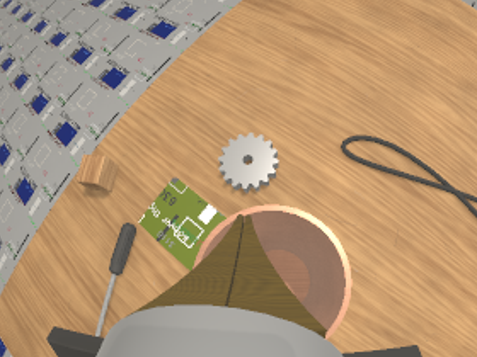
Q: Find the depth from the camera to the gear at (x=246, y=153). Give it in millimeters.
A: Looks like 259 millimeters.
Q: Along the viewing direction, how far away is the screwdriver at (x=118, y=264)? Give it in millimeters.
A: Approximately 245 millimeters.
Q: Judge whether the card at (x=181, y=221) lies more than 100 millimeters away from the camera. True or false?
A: true
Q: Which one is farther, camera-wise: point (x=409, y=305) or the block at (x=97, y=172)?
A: The block at (x=97, y=172) is more distant.
